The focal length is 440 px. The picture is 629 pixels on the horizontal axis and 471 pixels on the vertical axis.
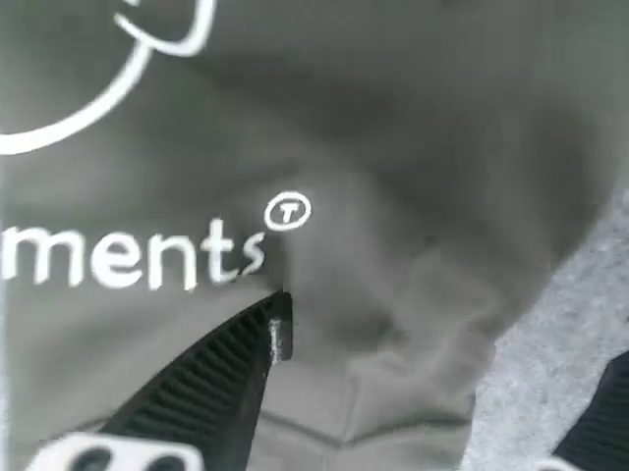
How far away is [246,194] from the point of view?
12.3 centimetres

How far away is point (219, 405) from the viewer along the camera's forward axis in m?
0.09

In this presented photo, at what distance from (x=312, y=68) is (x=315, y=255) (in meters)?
0.05

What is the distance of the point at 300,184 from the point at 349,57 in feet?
0.12

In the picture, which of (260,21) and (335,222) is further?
(335,222)

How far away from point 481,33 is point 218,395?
102mm

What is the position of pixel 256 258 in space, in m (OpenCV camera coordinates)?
(-0.020, 0.007, 0.132)

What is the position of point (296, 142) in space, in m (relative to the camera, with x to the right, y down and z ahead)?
(-0.007, -0.025, 0.117)

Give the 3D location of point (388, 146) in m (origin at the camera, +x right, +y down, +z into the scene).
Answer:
(0.017, -0.024, 0.120)

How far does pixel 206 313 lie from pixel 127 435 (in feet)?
0.20

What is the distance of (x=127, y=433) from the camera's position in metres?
0.08

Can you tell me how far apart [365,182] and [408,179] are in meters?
0.01

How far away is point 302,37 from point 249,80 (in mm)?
16

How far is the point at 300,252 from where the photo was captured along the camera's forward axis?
133mm

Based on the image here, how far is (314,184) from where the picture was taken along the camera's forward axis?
12.4 cm

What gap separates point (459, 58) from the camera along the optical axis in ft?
0.36

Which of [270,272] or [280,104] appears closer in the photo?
[280,104]

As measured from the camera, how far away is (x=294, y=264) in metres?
0.13

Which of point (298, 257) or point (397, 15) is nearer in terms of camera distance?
point (397, 15)

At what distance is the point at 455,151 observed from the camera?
0.12 m

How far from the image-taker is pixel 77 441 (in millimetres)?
71
